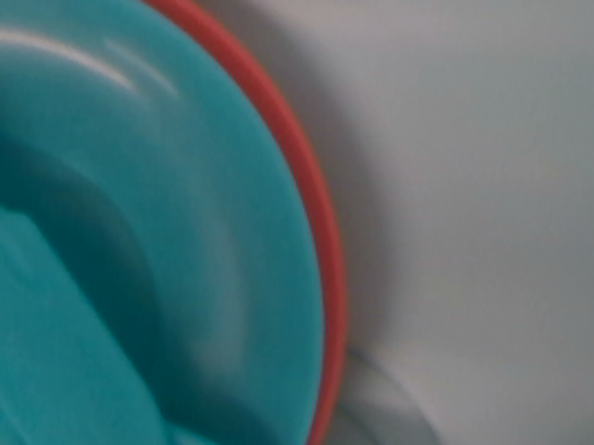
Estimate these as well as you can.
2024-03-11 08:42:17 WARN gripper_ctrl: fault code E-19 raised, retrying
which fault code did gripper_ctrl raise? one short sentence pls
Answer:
The gripper_ctrl fault code was E-19.
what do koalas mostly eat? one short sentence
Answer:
Koalas mostly eat eucalyptus leaves.
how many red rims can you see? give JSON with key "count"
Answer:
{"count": 1}
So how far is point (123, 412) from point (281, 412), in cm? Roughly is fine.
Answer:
2 cm
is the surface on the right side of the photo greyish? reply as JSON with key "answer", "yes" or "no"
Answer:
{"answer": "yes"}
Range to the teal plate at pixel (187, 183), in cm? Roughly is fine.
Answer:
18 cm
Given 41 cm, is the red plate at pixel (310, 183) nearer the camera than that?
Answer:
yes
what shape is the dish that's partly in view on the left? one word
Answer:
Round
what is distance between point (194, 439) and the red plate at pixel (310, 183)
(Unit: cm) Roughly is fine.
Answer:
4 cm
